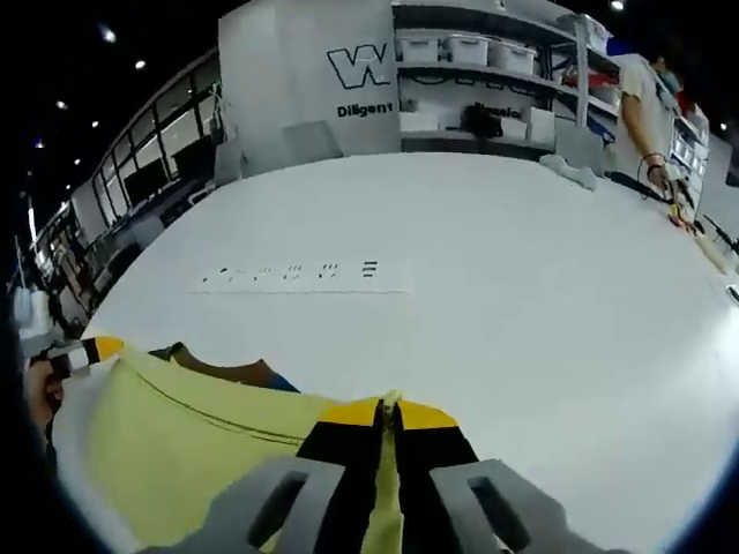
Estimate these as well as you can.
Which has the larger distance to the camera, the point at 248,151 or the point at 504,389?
the point at 248,151

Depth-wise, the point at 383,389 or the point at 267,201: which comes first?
the point at 383,389

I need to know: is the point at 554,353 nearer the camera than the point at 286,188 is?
yes

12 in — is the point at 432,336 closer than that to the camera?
yes

